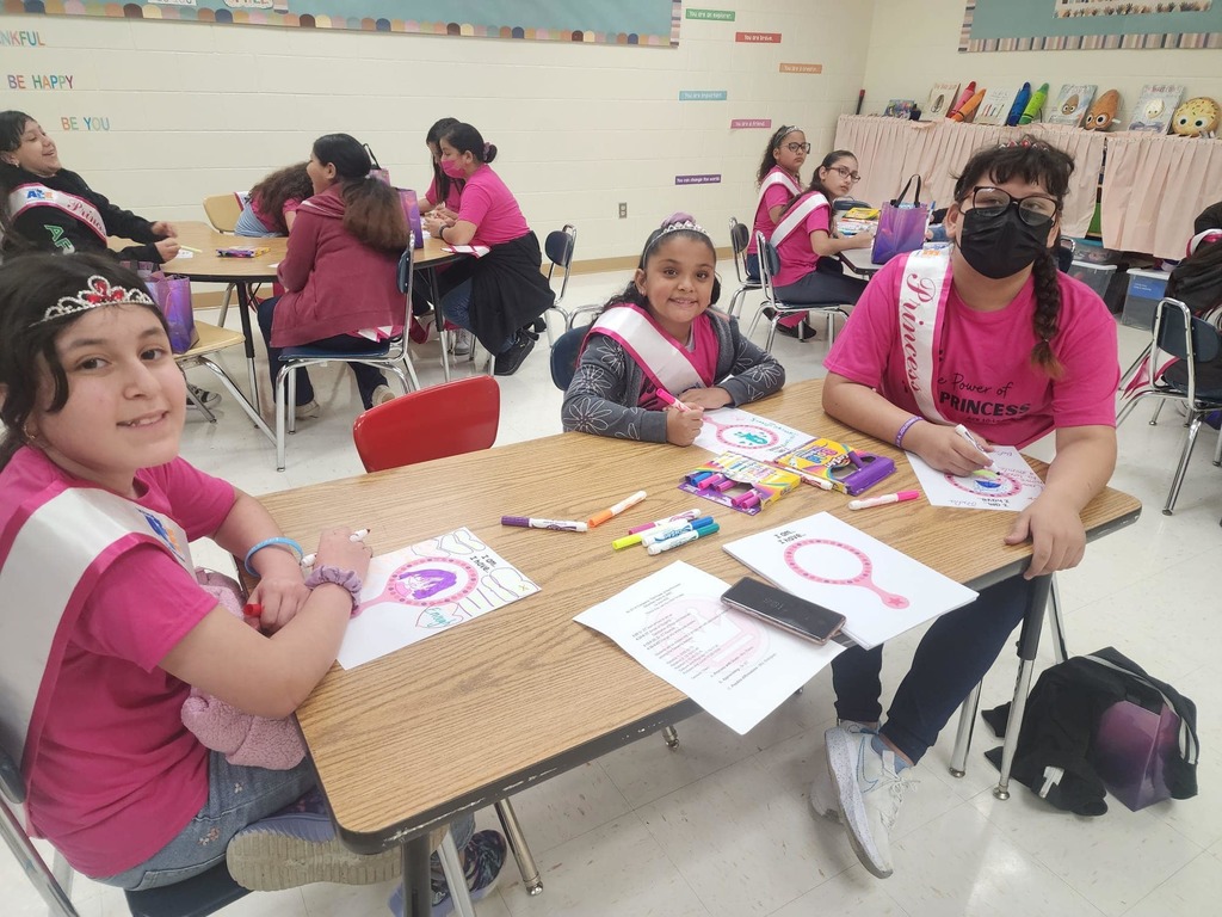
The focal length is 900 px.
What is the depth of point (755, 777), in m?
1.621
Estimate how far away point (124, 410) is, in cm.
87.4
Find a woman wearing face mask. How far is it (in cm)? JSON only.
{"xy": [1001, 395], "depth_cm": 149.3}
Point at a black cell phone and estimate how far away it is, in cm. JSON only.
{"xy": [784, 610], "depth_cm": 102.0}
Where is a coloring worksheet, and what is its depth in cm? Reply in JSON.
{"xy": [709, 645], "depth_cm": 98.7}
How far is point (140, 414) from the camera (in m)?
0.885
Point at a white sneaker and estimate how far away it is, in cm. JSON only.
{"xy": [865, 795], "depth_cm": 142.6}
